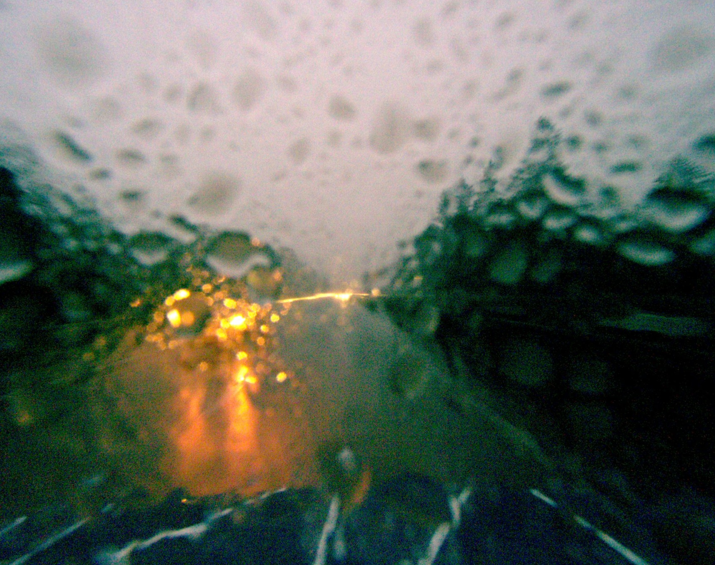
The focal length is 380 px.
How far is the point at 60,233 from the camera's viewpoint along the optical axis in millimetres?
33464

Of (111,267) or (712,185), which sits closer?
(712,185)

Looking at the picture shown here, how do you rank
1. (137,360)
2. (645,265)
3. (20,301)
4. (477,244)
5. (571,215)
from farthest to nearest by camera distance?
1. (477,244)
2. (571,215)
3. (645,265)
4. (20,301)
5. (137,360)

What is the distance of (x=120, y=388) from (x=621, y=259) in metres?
47.8

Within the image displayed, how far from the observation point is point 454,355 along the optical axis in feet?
30.7

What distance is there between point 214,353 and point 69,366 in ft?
11.9

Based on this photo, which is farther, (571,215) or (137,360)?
(571,215)

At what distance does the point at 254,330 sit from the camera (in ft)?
38.9

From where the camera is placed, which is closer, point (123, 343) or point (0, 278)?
point (123, 343)

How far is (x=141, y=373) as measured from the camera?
8401mm

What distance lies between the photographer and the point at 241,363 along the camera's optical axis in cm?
909

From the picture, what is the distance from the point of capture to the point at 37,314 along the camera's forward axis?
30.4m

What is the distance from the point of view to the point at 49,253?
30.3m

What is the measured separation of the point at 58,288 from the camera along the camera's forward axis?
33480 millimetres

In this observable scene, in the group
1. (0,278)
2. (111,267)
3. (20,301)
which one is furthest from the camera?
(111,267)

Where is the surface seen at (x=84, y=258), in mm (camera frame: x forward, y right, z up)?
(45497, -33629, 2839)

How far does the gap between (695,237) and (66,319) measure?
171 ft

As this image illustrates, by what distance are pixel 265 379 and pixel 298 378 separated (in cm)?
134

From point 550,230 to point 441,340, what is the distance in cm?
5189

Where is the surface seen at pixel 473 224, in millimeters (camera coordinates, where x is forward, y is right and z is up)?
(80148, 23707, 11739)

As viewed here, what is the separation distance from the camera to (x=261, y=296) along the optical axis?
69.8 m

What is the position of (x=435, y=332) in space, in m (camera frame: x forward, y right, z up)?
(12.17, 2.46, -1.62)

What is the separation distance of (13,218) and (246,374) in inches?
1379
